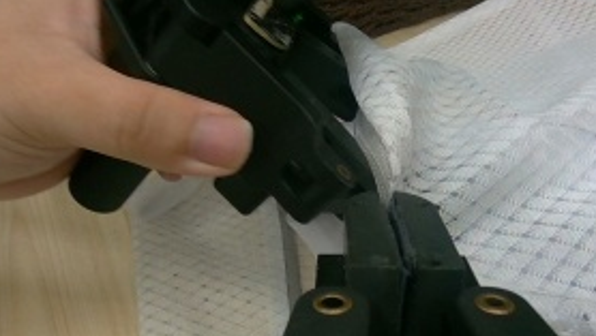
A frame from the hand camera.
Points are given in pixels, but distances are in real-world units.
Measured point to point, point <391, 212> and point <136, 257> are 17.3cm apart.
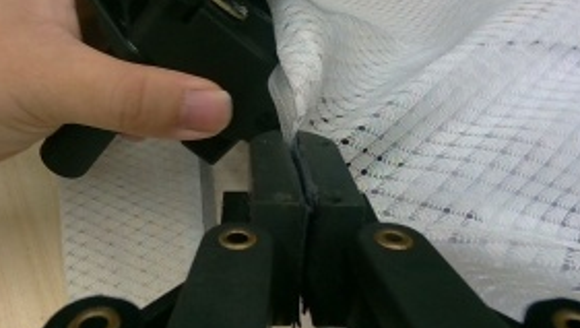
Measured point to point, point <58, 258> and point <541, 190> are 22.1cm apart.
